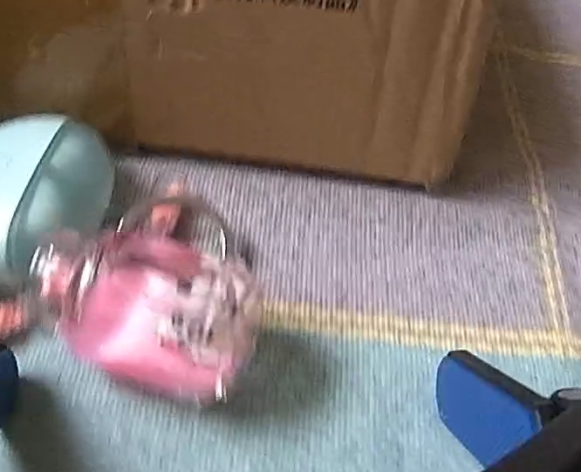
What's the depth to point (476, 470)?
0.141 metres
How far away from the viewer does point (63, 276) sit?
0.138 metres
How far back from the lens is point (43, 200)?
0.155 metres
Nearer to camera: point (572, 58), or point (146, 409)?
point (146, 409)
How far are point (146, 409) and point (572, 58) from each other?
0.237 metres
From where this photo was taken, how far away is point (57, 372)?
0.148 metres
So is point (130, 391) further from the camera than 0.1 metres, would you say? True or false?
true
